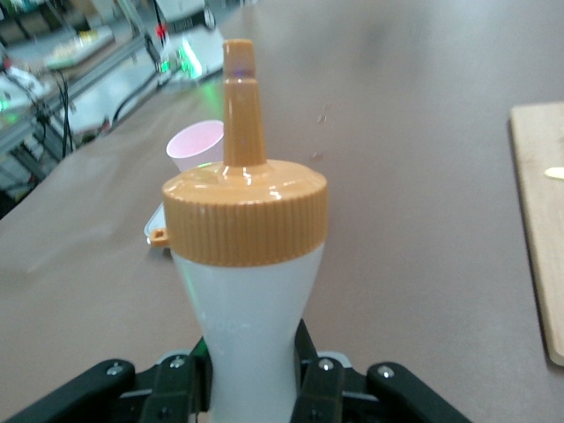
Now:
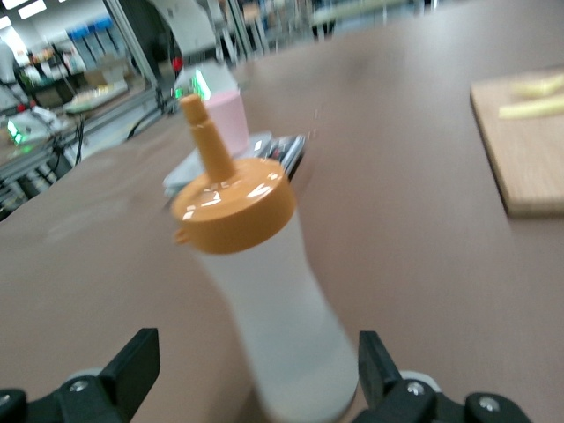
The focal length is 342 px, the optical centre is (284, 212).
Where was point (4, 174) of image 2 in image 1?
out of view
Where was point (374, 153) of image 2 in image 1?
[387, 209]
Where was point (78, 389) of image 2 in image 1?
on the gripper
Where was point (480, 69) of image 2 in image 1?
[524, 67]
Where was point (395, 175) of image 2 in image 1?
[410, 255]
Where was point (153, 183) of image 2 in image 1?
[138, 211]
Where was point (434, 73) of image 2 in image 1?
[464, 66]
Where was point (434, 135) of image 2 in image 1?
[460, 187]
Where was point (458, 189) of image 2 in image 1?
[487, 299]
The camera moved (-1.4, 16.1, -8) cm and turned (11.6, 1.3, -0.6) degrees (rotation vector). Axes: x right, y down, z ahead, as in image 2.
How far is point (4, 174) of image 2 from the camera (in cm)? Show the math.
In image 1: out of view, so can't triangulate
Depth by eye ≈ 129.1 cm
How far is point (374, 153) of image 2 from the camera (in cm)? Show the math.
In image 1: (387, 209)
Lens distortion: small
With the camera's turn undone = (387, 209) rotated by (-11.6, -1.3, 0.6) degrees = (380, 280)
Shift in y = 280 − 153 = 127 px
Pixels from centre = 280 − 212 = 68 px
Depth = (focal length × move down − pixels from centre × move ahead) ÷ shift = (342 × 16.1 − 68 × (-8)) ÷ 127 = (5506.2 − (-544)) ÷ 127 = 6050.2 ÷ 127 = 47.6 cm
